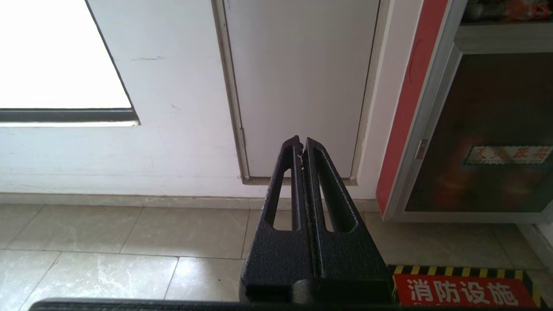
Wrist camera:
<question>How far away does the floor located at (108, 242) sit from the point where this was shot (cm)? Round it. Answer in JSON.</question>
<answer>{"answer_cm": 142}</answer>
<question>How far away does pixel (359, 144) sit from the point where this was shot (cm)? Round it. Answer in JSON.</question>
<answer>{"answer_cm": 125}</answer>
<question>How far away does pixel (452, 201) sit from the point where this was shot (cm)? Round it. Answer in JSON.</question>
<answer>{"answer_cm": 115}</answer>
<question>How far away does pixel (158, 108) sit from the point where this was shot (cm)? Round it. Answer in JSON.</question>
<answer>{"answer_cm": 116}</answer>
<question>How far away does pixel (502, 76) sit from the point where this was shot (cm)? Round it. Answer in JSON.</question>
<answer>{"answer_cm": 79}</answer>
